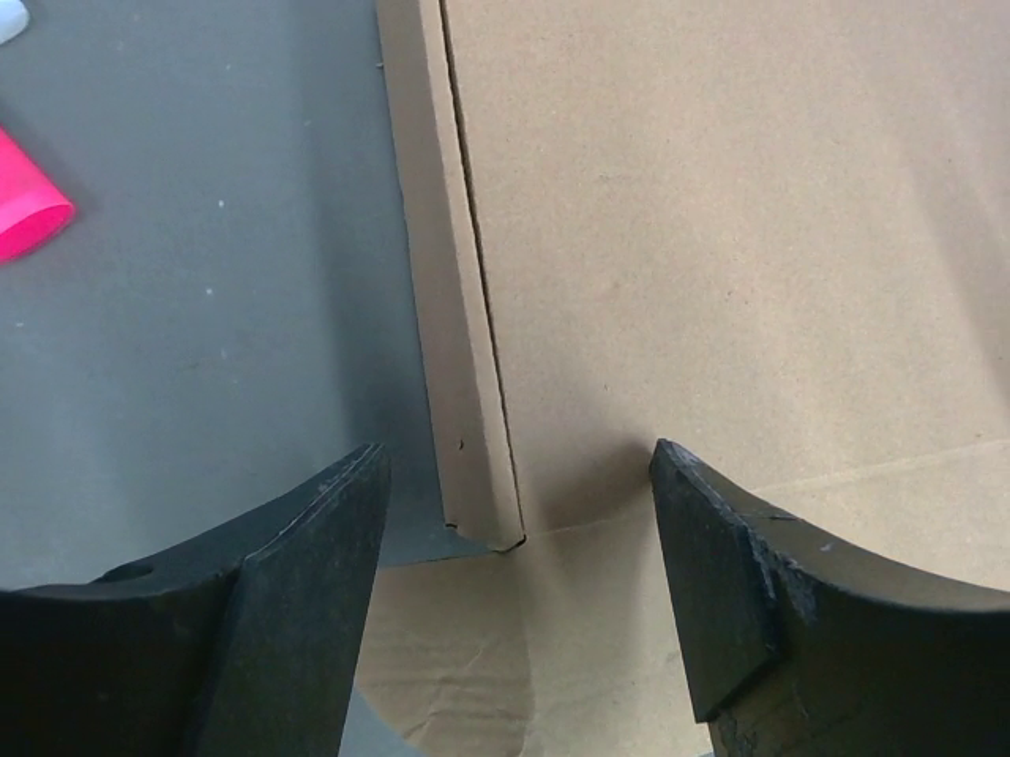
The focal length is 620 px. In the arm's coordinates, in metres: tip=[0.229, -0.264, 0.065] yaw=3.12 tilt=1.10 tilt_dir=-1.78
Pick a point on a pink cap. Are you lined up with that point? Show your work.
Pink cap: at (37, 208)
Spot straight below the gripper: (516, 459)
Error right in the image ≈ -0.117 m
Error up in the image ≈ 0.062 m
Image right, in the arm's axes = (cos(yaw), sin(yaw)) = (cos(3.12), sin(3.12)) = (-1.000, 0.022)
Image up, in the arm's axes = (-sin(yaw), cos(yaw)) = (-0.022, -1.000)
Move = error right × image right + error up × image up = -0.117 × (-1.000, 0.022) + 0.062 × (-0.022, -1.000) = (0.116, -0.065) m
Target = tip + move = (0.229, -0.264) + (0.116, -0.065) = (0.345, -0.329) m
Distance to move = √(0.116² + (-0.065)²) = 0.133 m
Lined up (within 0.02 m)? 0.133 ≥ 0.02, so no
